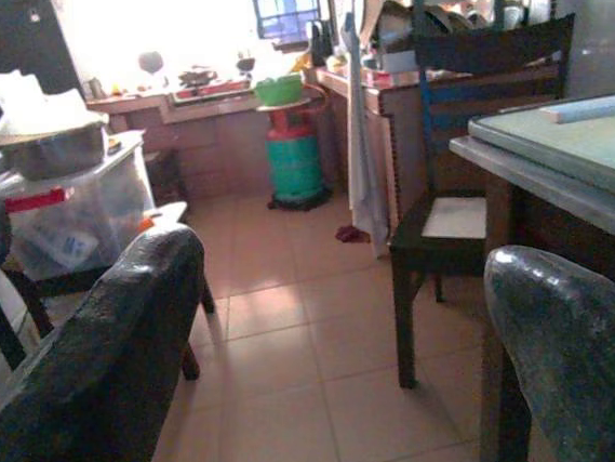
<question>What's the camera's distance to the spot at pixel (433,83)? Roughly is fine.</question>
<answer>1176 millimetres</answer>
<question>Give me the range from the camera to the spot at pixel (35,328). Roughly is fine.</question>
<answer>1233 millimetres</answer>
<question>How far do you reckon the spot at pixel (539,254) is from the spot at pixel (433,83)? Roughly is fine.</question>
<answer>1197 millimetres</answer>
<question>Estimate the distance from the camera to the spot at pixel (48,143). Roughly is fine.</question>
<answer>1017 millimetres</answer>
<question>Say the depth of the spot at pixel (378,193). Roughly is fine.</question>
<answer>1566 millimetres</answer>
<question>From the camera's point of view, is the spot at pixel (142,165) more than 500 millimetres away?</question>
<answer>Yes</answer>
<question>Give the depth of the spot at pixel (546,360) relative to the camera. Roughly is fine.</question>
<answer>77 millimetres</answer>
<question>How far would I have to move to get from the spot at pixel (378,193) to the spot at pixel (142,165) in a straight line? Roughly is fine.</question>
<answer>792 millimetres</answer>
